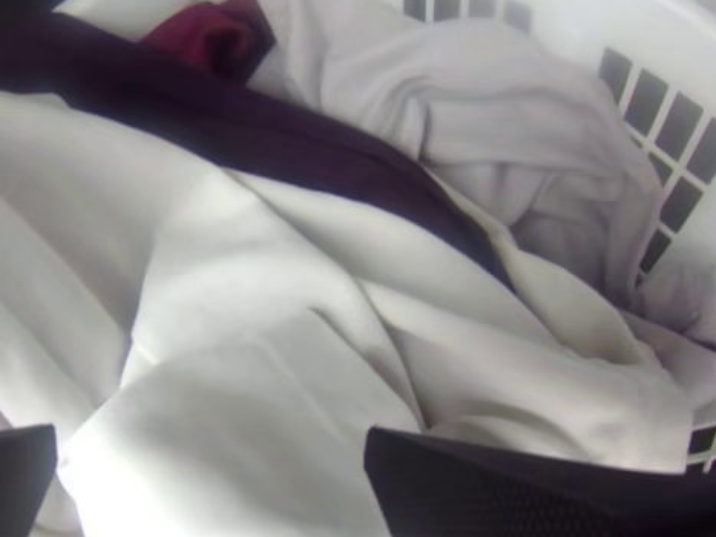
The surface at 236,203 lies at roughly 19.4 cm from the camera.
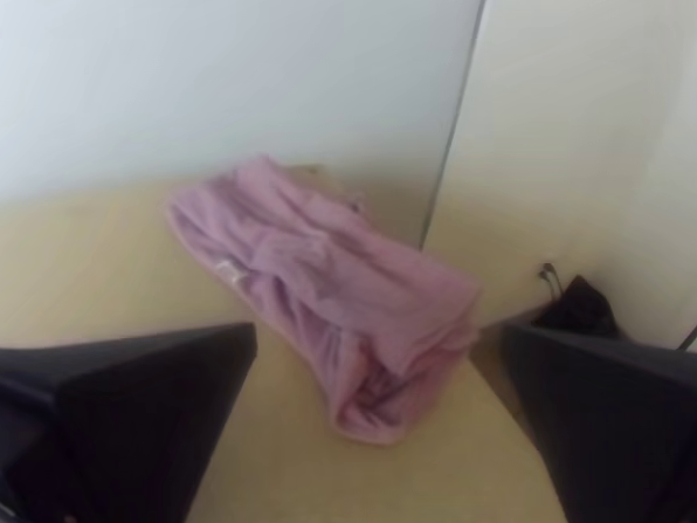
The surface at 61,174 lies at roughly 47.7 cm from the camera.
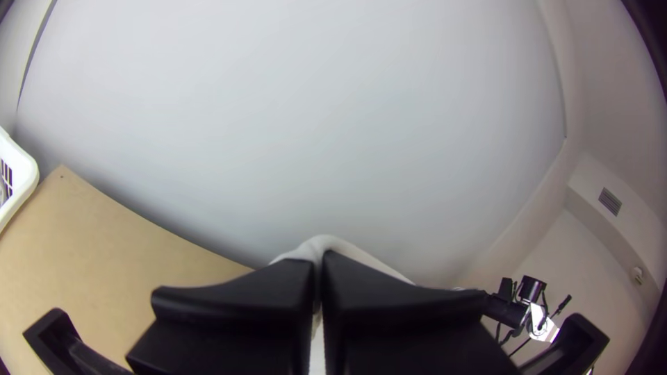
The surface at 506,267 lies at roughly 125.0 cm from the camera.
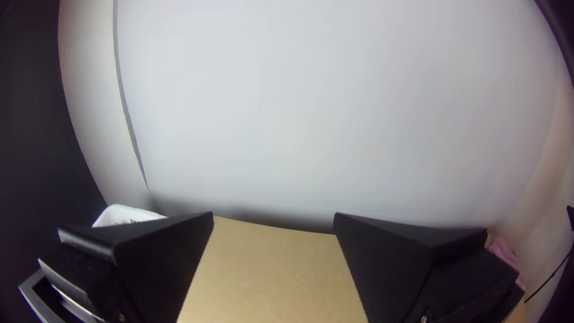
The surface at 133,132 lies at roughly 64.8 cm from the camera.
